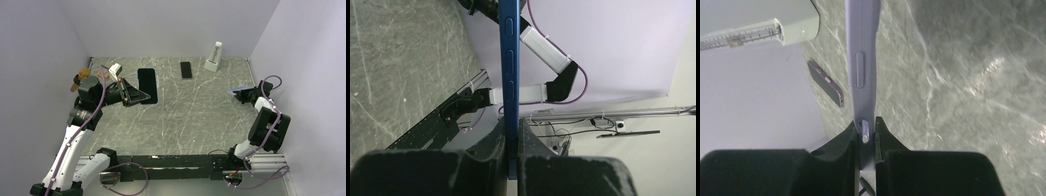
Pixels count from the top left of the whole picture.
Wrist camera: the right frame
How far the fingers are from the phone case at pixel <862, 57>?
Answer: About 7.9 cm.
